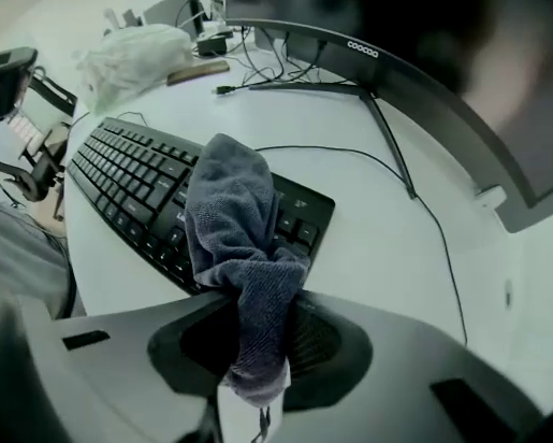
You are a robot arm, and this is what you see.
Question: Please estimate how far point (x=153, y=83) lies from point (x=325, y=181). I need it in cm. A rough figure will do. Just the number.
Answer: 46

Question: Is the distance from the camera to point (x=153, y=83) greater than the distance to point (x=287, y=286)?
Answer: yep

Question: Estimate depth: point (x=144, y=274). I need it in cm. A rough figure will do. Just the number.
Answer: 14

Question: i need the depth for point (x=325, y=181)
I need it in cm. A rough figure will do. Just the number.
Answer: 18

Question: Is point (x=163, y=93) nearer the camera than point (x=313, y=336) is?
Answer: nope

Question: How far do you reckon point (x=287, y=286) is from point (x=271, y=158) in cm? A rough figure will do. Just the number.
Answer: 15

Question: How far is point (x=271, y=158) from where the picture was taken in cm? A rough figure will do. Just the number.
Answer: 19

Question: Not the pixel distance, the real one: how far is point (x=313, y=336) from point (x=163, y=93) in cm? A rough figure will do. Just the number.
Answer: 46

